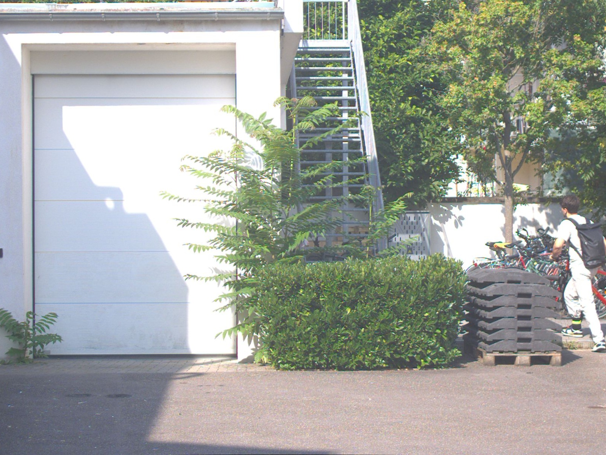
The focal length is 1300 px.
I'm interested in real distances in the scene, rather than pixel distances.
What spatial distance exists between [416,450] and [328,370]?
14.7 feet

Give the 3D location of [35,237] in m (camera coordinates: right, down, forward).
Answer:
(-3.07, 0.11, 14.80)

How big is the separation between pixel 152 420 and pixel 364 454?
2.00m

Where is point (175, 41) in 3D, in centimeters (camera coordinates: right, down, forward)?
(-146, -211, 1481)

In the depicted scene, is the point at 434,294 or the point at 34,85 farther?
the point at 34,85

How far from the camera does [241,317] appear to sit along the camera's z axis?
1559cm

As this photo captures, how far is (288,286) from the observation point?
1289 centimetres

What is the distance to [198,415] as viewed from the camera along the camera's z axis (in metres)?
10.1

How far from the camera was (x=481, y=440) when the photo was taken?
9.04 meters

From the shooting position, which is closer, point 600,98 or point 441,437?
point 441,437

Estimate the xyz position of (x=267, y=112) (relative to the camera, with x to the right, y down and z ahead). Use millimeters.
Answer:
(-406, -1314, 14876)

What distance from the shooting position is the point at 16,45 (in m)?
14.8

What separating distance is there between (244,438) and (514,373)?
15.6 feet

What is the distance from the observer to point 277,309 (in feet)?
42.4

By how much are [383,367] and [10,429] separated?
4.70 m

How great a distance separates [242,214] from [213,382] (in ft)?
9.09

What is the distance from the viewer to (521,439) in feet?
30.1

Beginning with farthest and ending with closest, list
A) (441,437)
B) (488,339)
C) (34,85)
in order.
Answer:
(34,85), (488,339), (441,437)

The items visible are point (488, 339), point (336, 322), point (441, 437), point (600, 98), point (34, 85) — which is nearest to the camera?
point (441, 437)

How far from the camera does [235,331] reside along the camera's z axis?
51.1ft

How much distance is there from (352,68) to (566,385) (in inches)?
438

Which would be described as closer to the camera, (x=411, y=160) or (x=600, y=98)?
(x=600, y=98)

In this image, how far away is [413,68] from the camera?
2590 cm
